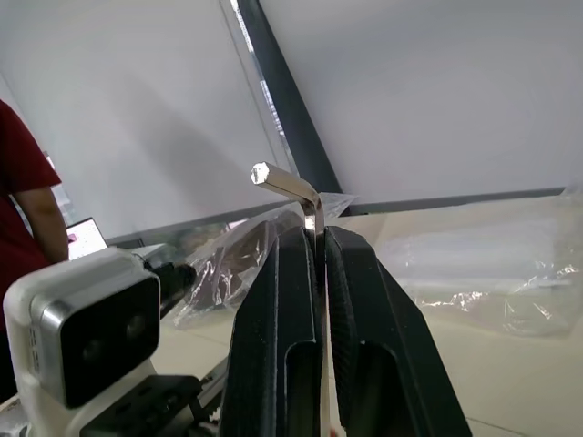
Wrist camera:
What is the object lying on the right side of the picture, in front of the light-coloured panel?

It is a clear plastic bag with something white inside.

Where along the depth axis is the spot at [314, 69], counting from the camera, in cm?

Roughly 83.5 cm.

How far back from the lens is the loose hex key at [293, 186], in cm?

Roughly 8.6 cm.

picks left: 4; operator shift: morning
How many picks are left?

4 picks

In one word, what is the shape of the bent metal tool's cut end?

Hexagonal

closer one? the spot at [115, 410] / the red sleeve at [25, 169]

The spot at [115, 410].

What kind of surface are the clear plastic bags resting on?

They are resting on a pale, cream-coloured tabletop.

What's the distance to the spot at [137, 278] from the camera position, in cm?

Roughly 13.2 cm.

